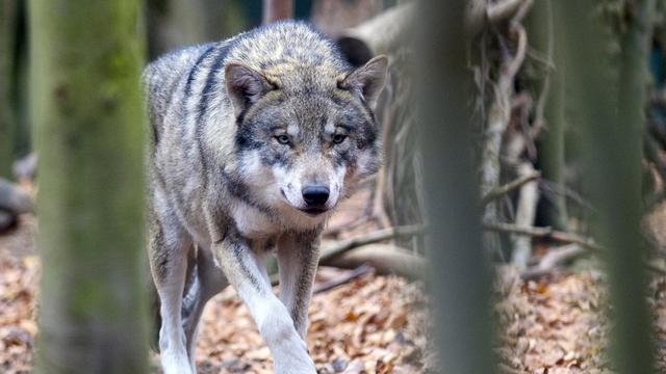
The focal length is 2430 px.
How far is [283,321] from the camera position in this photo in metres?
12.3

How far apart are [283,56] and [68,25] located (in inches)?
180

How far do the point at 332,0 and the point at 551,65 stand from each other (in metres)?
30.1

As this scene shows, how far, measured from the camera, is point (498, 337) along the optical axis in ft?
18.1

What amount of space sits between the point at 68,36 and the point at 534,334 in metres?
7.57

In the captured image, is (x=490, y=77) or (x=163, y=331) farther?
(x=490, y=77)

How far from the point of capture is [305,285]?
1365 cm

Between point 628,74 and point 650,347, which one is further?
point 628,74

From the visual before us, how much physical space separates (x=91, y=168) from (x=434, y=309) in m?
4.15

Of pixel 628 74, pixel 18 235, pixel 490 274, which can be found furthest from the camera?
pixel 18 235

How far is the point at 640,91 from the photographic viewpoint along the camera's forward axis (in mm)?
18469

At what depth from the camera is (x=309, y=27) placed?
14.4 m

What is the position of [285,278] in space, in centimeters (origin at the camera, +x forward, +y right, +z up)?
(1375, -27, -52)

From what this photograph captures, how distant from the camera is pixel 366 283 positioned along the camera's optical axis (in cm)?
1991

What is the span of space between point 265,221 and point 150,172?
2.30 metres

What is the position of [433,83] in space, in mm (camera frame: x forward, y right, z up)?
(5430, 224, 231)

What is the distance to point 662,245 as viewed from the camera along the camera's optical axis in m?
16.7

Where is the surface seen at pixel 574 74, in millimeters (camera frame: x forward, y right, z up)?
(5652, 562, 262)

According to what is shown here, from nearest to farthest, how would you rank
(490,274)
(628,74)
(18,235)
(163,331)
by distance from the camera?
(490,274)
(163,331)
(628,74)
(18,235)

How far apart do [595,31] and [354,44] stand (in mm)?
14014

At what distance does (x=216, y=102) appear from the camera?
45.1ft

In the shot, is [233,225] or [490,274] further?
[233,225]

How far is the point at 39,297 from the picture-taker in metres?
10.0
